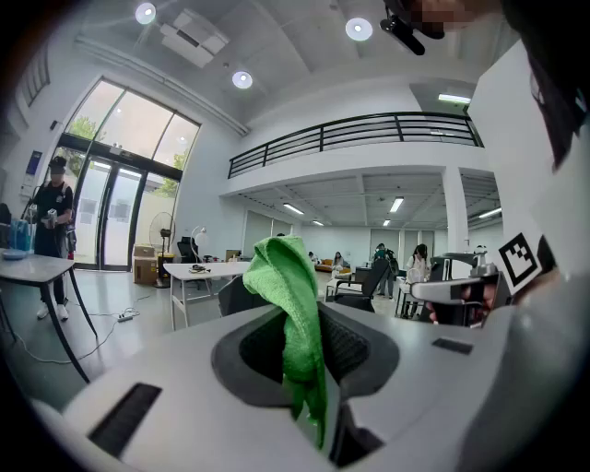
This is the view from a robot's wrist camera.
camera proximity point <405, 301> vs point <355, 226>: Point <405, 301>.
camera proximity point <340, 233> vs point <280, 157>: Point <280, 157>.
camera proximity point <340, 289> vs point <356, 198>: Point <340, 289>.
point <340, 289> / point <280, 157> distance: 312 cm.
point <222, 214> observed depth: 407 cm.
Euclidean point <340, 233>–point <222, 214>: 485 cm.
